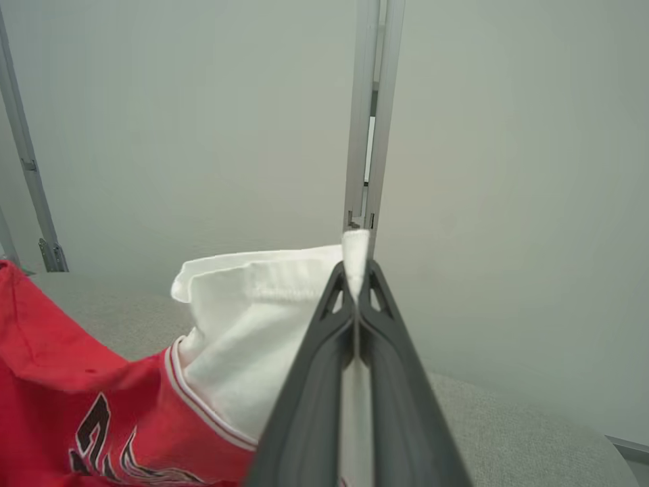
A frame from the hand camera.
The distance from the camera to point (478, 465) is 0.334 m.
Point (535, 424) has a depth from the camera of 0.387 m.
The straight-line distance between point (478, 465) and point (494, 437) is 0.047 m.
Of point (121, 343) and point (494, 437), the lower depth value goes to point (494, 437).
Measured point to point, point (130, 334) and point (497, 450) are 0.485 m apart.
